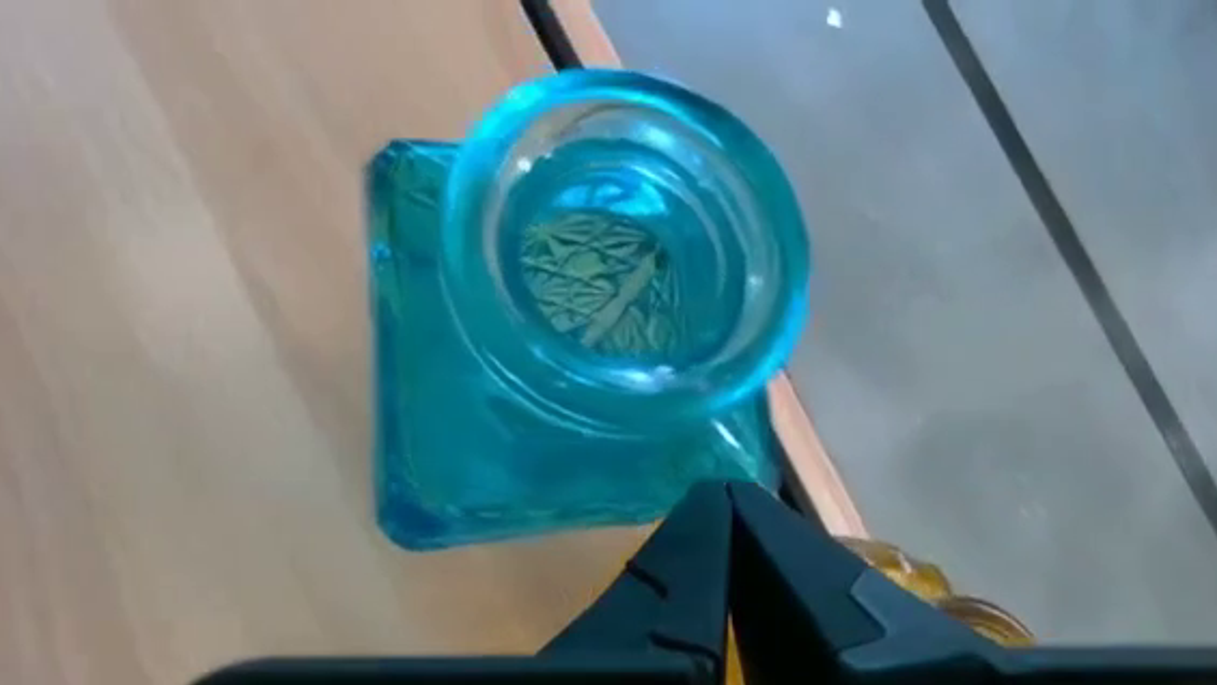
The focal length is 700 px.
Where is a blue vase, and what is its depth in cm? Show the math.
Location: (591, 240)
Edge pixels: (582, 71), (596, 523)
Size in pixels = sqrt((596 - 582)^2 + (523 - 71)^2) = 452 px
Physical size ≈ 7.6 cm
Distance = focal length * physical size / size in pixels = 700 * 7.6 / 452 = 11.8 cm
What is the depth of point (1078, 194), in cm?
155.7
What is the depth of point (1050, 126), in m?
1.576
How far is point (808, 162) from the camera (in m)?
1.350
